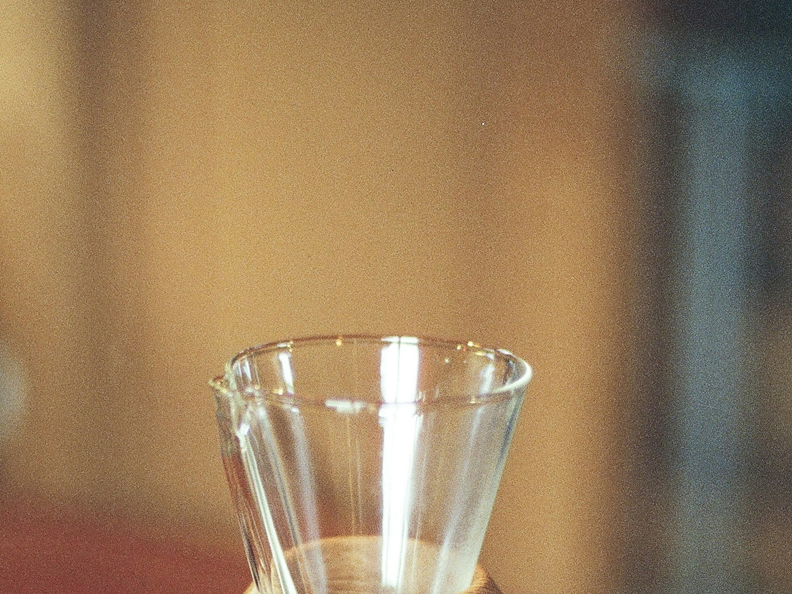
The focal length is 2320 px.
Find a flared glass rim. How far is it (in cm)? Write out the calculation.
Position in the image: (366, 403)
Endpoints: (210, 383), (529, 370)
Size in pixels = √((529 − 210)² + (383 − 370)²) = 319 px
Actual size ≈ 8.7 cm
Depth = focal length × actual size ÷ size in pixels = 2320 × 8.7 ÷ 319 = 63.3 cm
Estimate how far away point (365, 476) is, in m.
0.642
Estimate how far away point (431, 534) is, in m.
0.646
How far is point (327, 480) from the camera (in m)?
0.643
